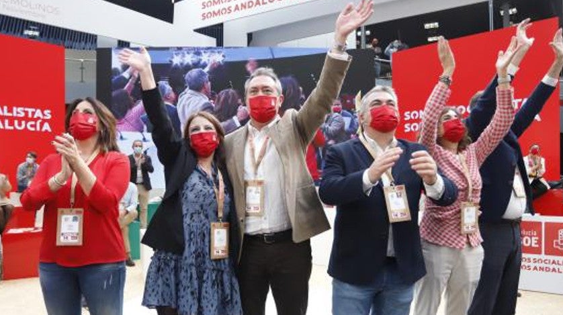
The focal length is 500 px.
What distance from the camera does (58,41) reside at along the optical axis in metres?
13.3

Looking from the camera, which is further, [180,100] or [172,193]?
[180,100]

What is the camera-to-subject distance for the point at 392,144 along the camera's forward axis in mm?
1982

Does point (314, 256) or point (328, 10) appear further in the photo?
point (328, 10)

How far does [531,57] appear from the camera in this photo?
6578 millimetres

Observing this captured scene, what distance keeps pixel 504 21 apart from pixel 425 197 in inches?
289

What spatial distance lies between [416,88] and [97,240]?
282 inches

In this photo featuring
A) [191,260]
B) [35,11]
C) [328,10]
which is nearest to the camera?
[191,260]

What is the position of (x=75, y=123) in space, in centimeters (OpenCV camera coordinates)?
(-81, -14, 194)

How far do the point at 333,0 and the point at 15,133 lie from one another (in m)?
5.68

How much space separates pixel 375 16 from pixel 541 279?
560cm

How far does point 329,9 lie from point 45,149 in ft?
18.1

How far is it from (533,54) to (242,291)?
6.12 meters

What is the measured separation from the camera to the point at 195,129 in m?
1.90

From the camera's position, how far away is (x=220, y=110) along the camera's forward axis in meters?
9.36

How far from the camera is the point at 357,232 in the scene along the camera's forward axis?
1874mm

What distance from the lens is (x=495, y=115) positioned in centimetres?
244

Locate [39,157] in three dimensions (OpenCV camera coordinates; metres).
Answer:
(-3.83, 0.00, 7.81)

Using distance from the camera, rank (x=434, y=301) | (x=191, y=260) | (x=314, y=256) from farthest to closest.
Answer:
(x=314, y=256), (x=434, y=301), (x=191, y=260)

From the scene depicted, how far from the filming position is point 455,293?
2.26 metres

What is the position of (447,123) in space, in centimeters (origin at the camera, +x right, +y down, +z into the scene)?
(77, -16, 232)

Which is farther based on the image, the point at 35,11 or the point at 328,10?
the point at 328,10

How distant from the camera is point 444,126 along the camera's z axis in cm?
233
